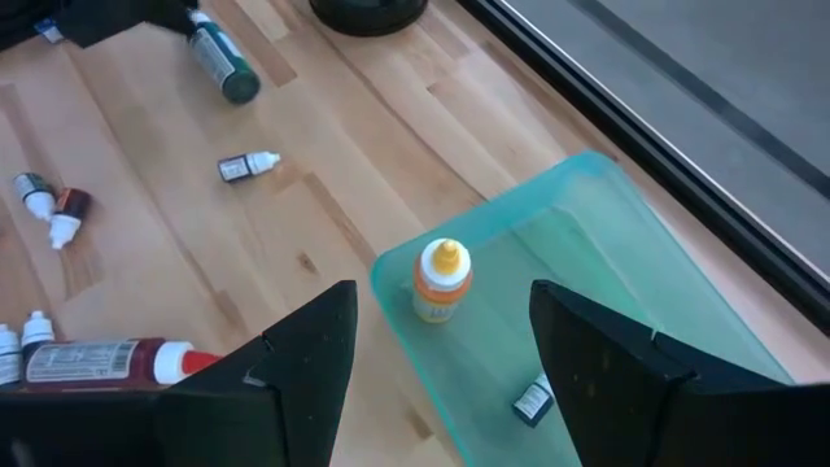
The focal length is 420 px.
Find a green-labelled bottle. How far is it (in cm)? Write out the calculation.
Pixel: (221, 59)
Opposite edges: (204, 68), (235, 44)
Apparent size = sqrt((235 - 204)^2 + (68 - 44)^2) = 39 px
Actual size ≈ 3.5 cm
Distance from the camera = focal length * actual size / apparent size = 420 * 3.5 / 39 = 37.7 cm
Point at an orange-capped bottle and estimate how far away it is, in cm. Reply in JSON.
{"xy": [441, 279], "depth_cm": 22.7}
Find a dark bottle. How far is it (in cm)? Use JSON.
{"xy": [533, 400], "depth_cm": 27.7}
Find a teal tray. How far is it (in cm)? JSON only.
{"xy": [610, 247], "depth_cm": 34.0}
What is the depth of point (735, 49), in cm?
163.3
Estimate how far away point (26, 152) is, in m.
0.369
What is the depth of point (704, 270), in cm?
33.4
